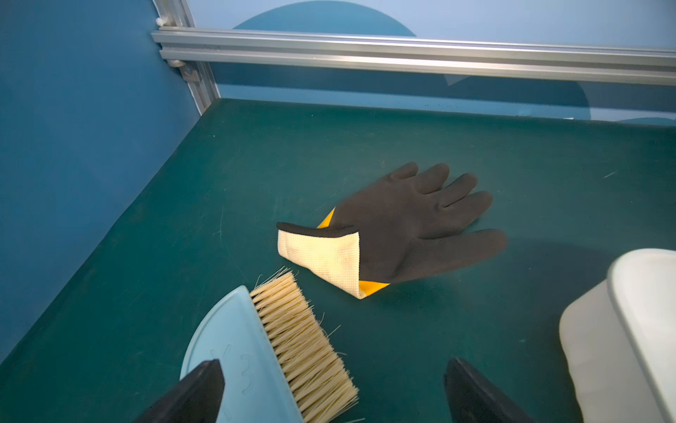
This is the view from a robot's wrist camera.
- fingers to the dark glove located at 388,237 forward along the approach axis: 12 centimeters.
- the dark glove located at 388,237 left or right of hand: Right.
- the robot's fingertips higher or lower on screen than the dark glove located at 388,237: Lower.
